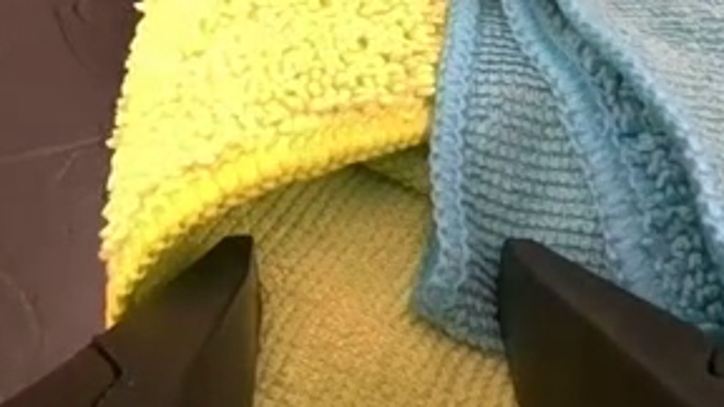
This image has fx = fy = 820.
In the real scene, the surface at x=400, y=217 and the surface at x=297, y=295 are separated by 0.7in, point to point.
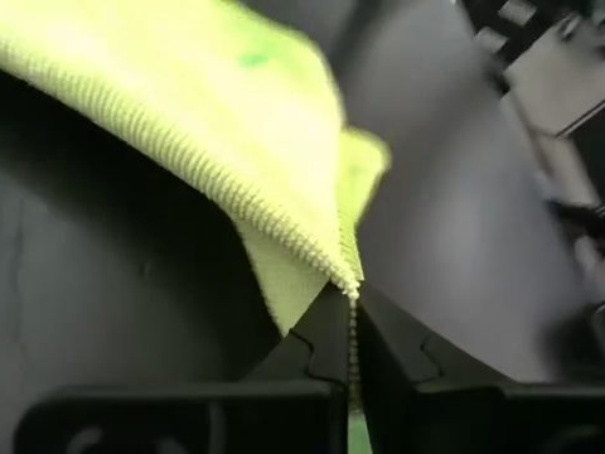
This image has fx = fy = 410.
In the real scene, the surface at x=364, y=252 and the surface at x=482, y=380 are separated by 4.1in, point to point.
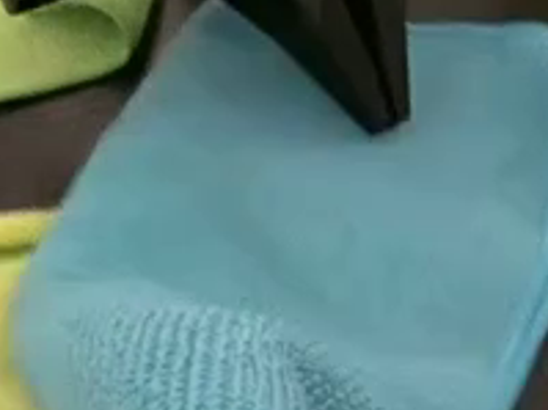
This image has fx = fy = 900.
In the real scene, the surface at x=180, y=105 and the surface at x=375, y=216 are separated by 2.8in, point to point.
